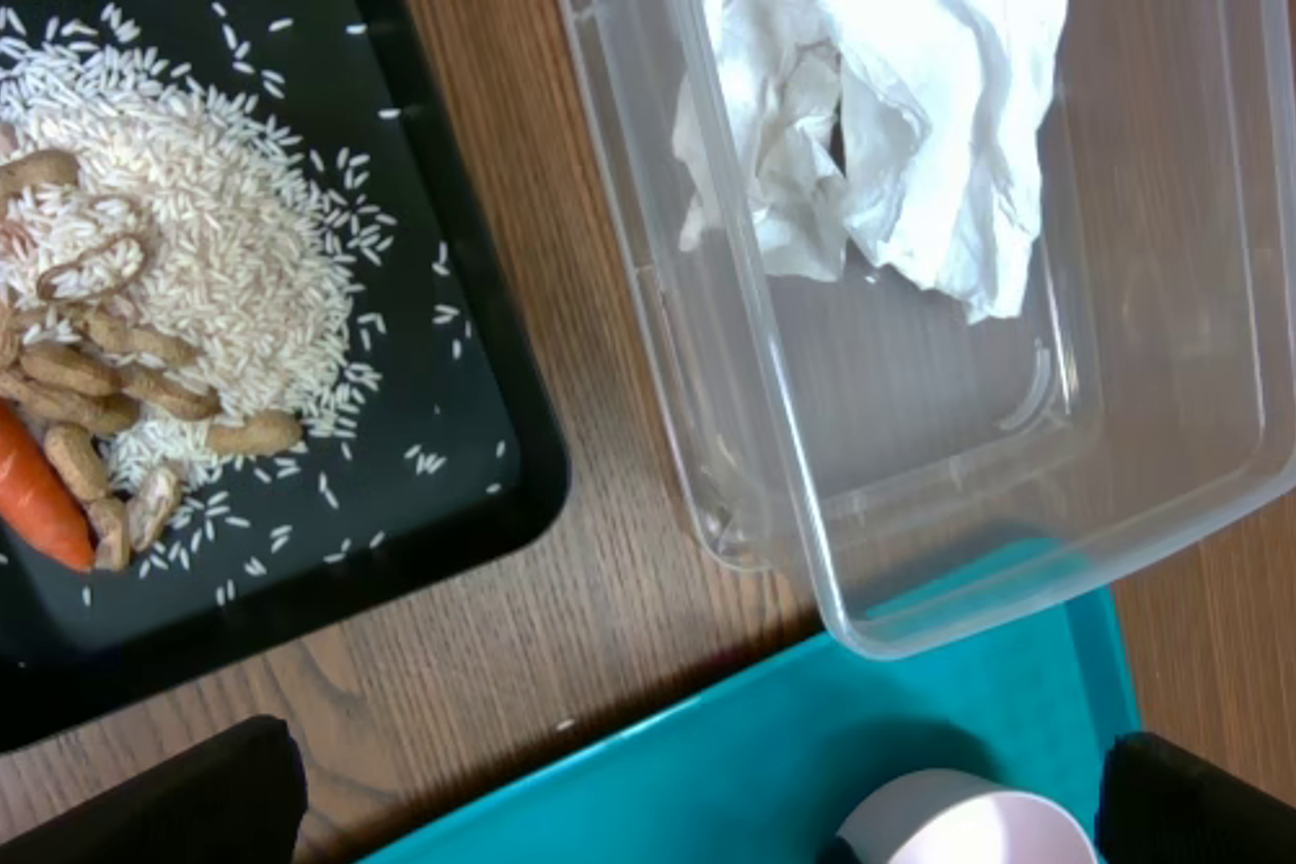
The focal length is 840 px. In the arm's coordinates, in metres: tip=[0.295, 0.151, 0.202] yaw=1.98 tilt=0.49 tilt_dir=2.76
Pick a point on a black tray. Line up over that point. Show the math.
Black tray: at (9, 660)
Where the gripper would land: (488, 496)
Gap right in the image ≈ -0.141 m
Gap up in the image ≈ -0.044 m
Image right, in the arm's axes = (cos(yaw), sin(yaw)) = (cos(1.98), sin(1.98)) = (-0.398, 0.917)
Image up, in the arm's axes = (-sin(yaw), cos(yaw)) = (-0.917, -0.398)
Move = gap right · image right + gap up · image up = -0.141 · (-0.398, 0.917) + (-0.044) · (-0.917, -0.398) = (0.096, -0.112) m
Goal = tip + move = (0.295, 0.151) + (0.096, -0.112) = (0.391, 0.039) m
Length of the move = √(0.096² + (-0.112)²) = 0.148 m
Lined up already (within 0.02 m)? 0.148 ≥ 0.02, so no
